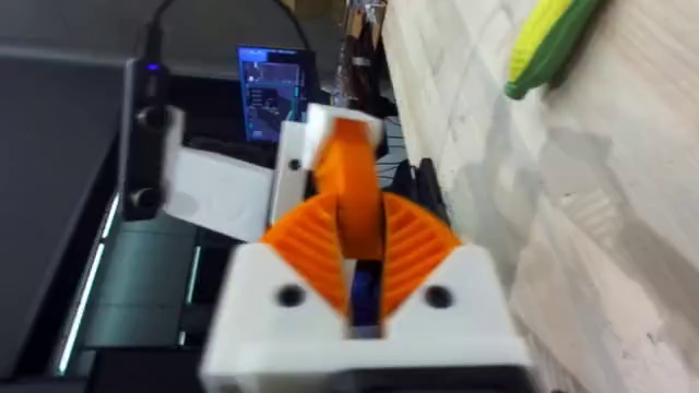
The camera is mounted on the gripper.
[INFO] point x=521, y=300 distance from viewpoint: 292 millimeters.
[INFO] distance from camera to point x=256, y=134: 2029 millimeters.
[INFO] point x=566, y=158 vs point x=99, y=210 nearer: Point x=566, y=158.
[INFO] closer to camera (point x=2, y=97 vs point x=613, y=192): Point x=613, y=192.
